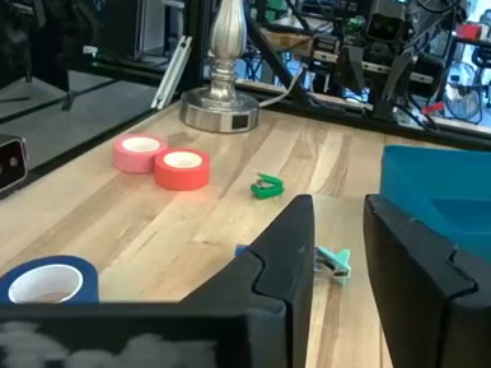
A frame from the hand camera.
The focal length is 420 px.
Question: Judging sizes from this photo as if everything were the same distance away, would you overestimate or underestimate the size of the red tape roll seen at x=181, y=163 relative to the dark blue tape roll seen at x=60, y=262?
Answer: underestimate

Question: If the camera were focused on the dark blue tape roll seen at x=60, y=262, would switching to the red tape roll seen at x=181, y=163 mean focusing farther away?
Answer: yes

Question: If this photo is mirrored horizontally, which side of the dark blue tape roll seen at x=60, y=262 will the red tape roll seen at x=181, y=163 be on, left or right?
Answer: left

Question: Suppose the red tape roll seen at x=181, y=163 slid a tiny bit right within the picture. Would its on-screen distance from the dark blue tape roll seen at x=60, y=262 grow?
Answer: yes

